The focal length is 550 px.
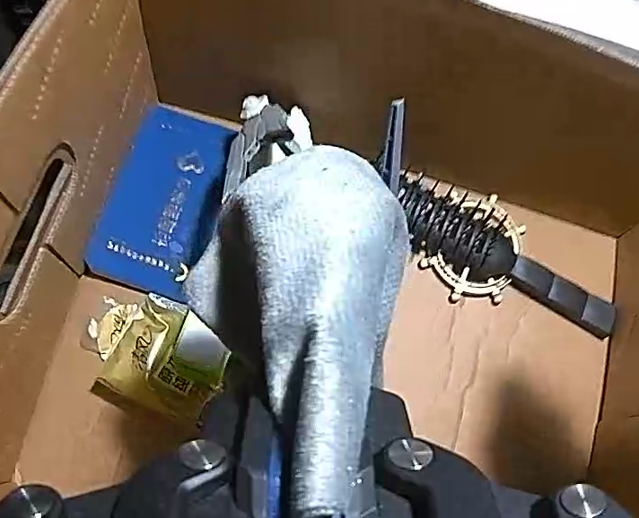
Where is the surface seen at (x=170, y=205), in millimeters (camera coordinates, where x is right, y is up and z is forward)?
(-87, 31, 316)

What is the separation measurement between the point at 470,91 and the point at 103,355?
0.790 ft

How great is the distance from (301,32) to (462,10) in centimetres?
8.1

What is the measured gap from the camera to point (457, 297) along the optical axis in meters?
0.326

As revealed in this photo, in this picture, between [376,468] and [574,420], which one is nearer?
[376,468]

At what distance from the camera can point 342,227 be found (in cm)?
11.1

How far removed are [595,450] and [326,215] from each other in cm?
28.6

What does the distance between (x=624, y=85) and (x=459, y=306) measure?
0.161m

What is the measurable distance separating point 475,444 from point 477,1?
23.8 cm

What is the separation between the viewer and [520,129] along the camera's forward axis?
0.279m

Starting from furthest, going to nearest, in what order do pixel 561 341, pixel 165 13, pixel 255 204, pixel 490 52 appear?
pixel 561 341, pixel 165 13, pixel 490 52, pixel 255 204

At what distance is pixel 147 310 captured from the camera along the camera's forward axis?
280 mm

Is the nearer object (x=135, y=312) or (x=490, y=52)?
(x=490, y=52)

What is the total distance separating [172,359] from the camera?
0.887 feet

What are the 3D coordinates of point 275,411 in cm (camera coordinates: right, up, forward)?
(-0.7, -2.5, 8.8)

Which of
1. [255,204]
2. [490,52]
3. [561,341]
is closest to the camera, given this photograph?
[255,204]

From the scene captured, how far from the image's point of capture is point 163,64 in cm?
30.4

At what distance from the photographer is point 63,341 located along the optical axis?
29.5 centimetres

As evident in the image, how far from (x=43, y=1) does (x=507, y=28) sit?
0.203 meters

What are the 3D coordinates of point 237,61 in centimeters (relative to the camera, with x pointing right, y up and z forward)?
(-4.5, 10.8, 28.8)

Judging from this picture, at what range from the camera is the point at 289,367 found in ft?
0.291

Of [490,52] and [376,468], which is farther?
[490,52]

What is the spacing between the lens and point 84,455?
0.913 feet
